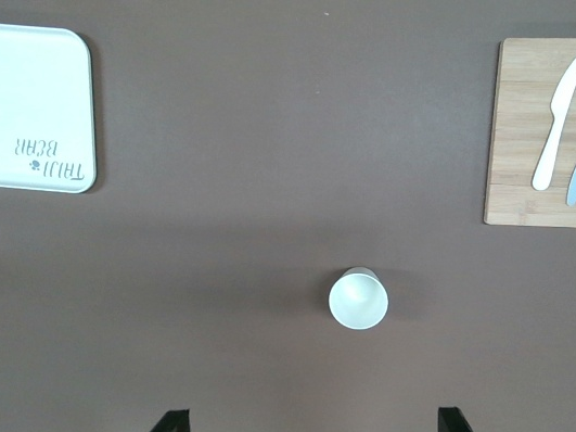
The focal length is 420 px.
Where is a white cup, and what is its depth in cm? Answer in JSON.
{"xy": [357, 295], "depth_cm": 61.0}
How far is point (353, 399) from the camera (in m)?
0.666
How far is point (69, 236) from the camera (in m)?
0.638
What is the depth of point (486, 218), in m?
0.582
